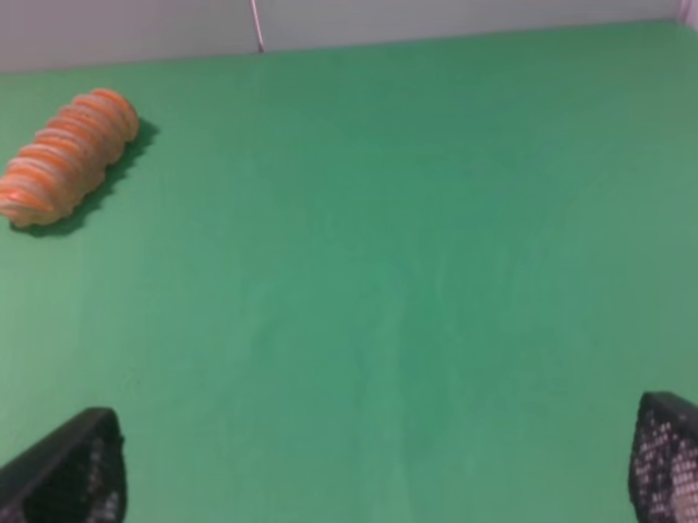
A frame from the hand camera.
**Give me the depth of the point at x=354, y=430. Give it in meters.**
0.376 m

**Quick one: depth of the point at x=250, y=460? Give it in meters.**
0.368 m

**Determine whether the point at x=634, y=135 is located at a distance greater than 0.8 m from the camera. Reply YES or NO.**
NO

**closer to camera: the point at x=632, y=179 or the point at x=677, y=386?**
the point at x=677, y=386

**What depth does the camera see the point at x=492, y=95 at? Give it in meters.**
0.590 m

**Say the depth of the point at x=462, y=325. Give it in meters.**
0.421 m

